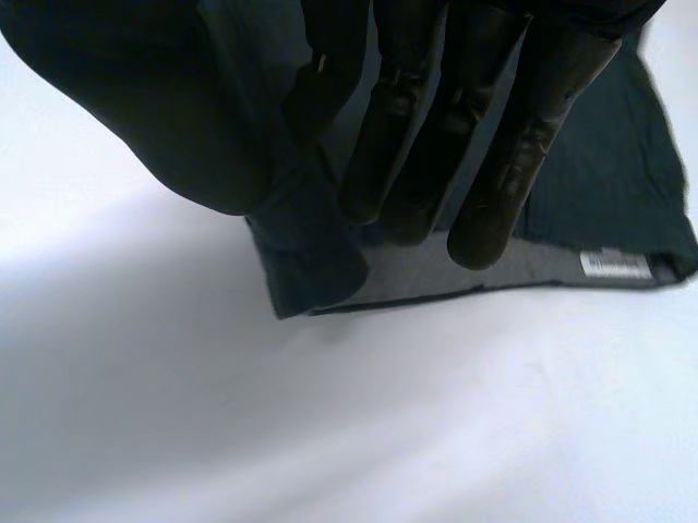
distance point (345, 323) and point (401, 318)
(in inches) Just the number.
1.6

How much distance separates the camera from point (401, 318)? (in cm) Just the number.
29.3

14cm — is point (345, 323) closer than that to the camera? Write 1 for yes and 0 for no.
0

